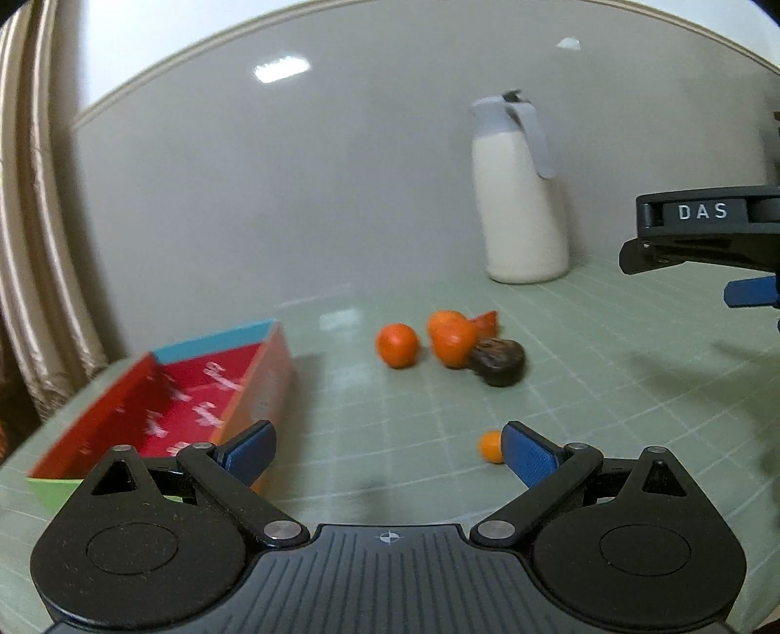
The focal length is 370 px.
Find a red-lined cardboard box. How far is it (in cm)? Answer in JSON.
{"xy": [195, 390], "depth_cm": 36.4}
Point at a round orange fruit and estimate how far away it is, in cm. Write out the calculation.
Position in the image: (398, 345)
Endpoints: (375, 346), (420, 346)
Apparent span = 420 − 375 = 45 px
Real span ≈ 4.0 cm
Depth = focal length × real span / apparent span = 370 × 4.0 / 45 = 32.9 cm
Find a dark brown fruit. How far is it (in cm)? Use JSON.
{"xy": [500, 362], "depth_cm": 25.7}
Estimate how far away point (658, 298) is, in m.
0.338
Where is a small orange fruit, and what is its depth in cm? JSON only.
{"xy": [490, 446], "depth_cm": 18.8}
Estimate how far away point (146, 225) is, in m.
0.551
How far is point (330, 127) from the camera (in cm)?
51.1
